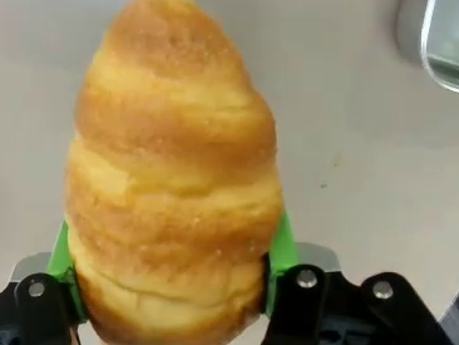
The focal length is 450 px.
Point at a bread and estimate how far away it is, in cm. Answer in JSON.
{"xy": [174, 188], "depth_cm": 9.8}
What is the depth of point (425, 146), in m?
0.324
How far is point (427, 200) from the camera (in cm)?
34.2
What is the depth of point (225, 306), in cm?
10.4
